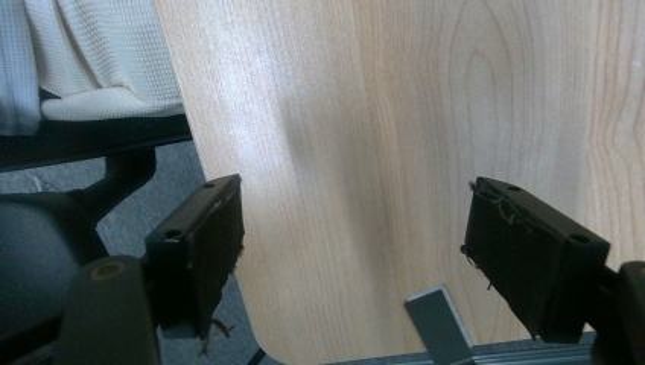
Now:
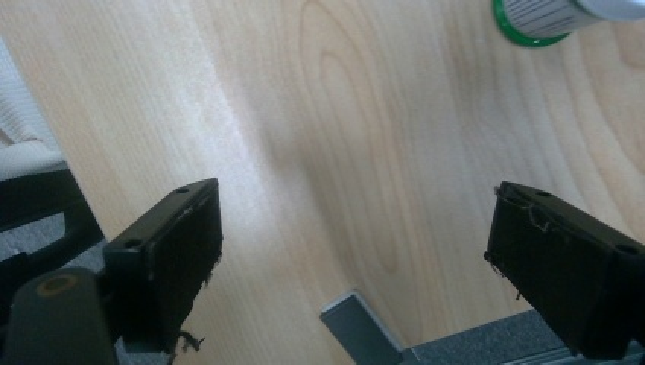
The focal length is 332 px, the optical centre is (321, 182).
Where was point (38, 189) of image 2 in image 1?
[102, 129]
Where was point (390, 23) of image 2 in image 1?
[550, 32]
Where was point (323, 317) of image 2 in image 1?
[407, 305]
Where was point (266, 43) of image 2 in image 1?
[419, 32]
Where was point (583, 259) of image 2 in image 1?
on the gripper
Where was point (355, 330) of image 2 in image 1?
[434, 322]
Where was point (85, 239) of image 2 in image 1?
[130, 183]
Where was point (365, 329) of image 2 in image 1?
[444, 322]
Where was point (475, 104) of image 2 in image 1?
[611, 127]
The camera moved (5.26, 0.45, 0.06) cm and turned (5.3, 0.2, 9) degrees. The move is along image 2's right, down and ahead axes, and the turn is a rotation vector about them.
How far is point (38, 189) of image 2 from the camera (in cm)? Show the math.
Same point in image 1: (102, 129)
Lens distortion: small
Corrected for the turn = (102, 129) rotated by (-5.3, -0.2, -9) degrees = (98, 195)
Parallax in x = 98 - 38 = 60 px
Pixels from centre = 98 - 321 = -223 px
Depth = (focal length × move right - pixels from centre × move ahead) / parallax = (332 × 5.26 - (-223) × 0.06) / 60 = (1746.32 - (-13.38)) / 60 = 1759.7 / 60 = 29.3 cm
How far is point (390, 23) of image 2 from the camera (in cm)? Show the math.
Same point in image 1: (550, 32)
Lens distortion: small
Corrected for the turn = (550, 32) rotated by (-5.3, -0.2, -9) degrees = (516, 36)
Parallax in x = 516 - 390 = 126 px
Pixels from centre = 516 - 321 = 195 px
Depth = (focal length × move right - pixels from centre × move ahead) / parallax = (332 × 5.26 - 195 × 0.06) / 126 = (1746.32 - 11.7) / 126 = 1734.62 / 126 = 13.8 cm
